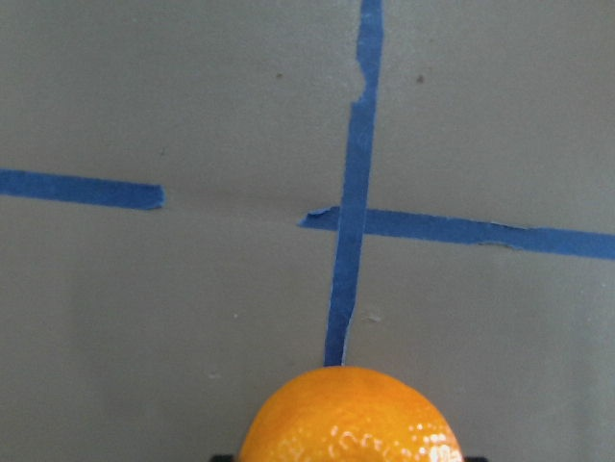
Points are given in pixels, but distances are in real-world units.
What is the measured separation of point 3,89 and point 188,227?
8.7 cm

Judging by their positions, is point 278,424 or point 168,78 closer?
point 278,424

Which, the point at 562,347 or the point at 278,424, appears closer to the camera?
the point at 278,424

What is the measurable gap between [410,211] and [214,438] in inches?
4.48

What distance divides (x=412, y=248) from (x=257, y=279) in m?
0.061

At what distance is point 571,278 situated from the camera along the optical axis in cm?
17.5

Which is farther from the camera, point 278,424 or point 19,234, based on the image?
point 19,234

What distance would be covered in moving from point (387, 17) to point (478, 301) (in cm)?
11.6

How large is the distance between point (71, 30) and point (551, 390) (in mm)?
231

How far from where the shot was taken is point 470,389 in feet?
0.562

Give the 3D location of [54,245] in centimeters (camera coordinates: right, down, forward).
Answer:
(-9.6, 0.6, 16.7)

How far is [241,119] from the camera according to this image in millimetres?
171

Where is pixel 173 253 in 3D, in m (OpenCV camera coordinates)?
(-0.051, 0.009, 0.168)

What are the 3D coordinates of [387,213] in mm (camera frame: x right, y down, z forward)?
(31, -6, 172)

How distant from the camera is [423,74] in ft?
0.571

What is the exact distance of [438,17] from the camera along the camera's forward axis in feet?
0.574

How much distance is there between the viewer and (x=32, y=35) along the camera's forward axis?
0.169 meters

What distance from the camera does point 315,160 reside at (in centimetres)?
17.2

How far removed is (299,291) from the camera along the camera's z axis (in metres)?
0.170

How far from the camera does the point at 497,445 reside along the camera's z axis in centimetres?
17.1

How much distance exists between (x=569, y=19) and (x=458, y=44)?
0.047 metres
